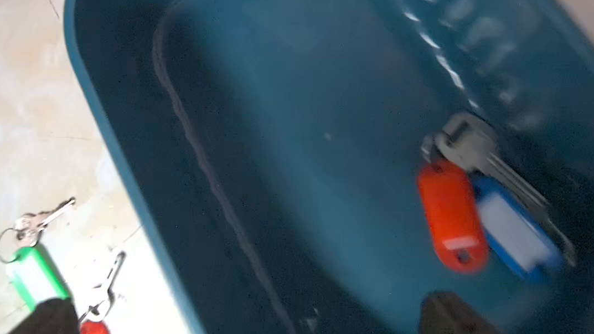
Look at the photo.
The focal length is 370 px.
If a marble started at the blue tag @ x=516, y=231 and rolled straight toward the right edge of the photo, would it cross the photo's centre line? No.
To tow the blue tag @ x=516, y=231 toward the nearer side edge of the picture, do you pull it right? Yes.
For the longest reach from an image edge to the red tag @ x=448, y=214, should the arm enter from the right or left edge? Left.
